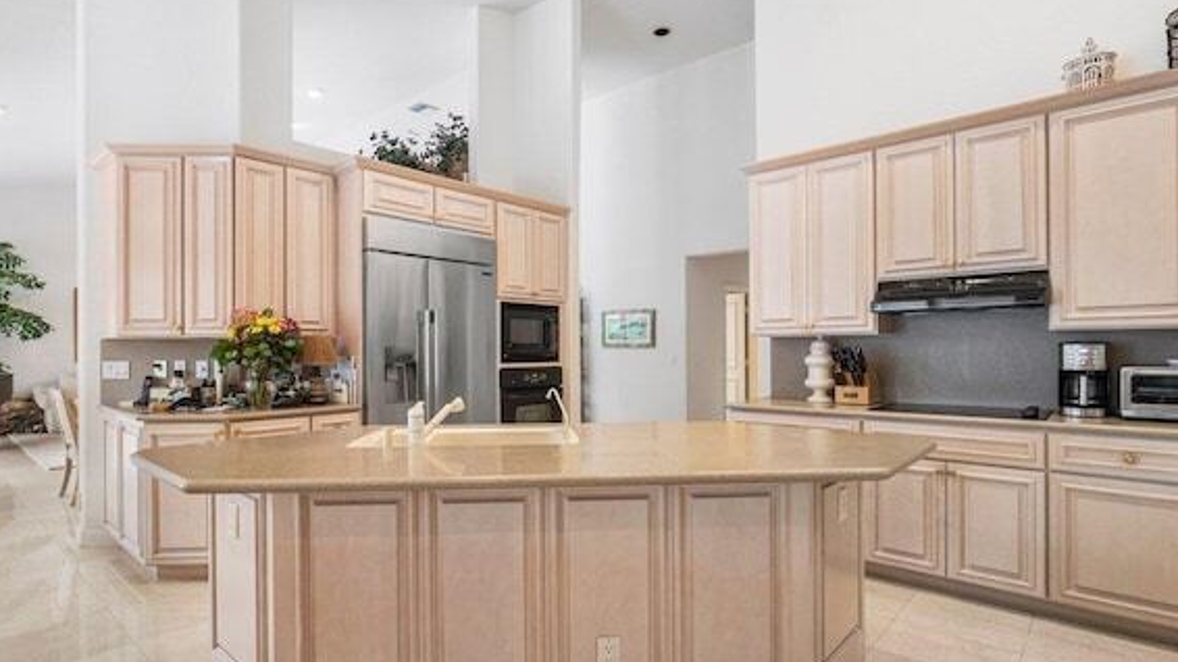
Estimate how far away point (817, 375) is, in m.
4.180
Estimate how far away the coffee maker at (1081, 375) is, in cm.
329.7
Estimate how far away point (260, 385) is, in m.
4.098
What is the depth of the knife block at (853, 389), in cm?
404.9
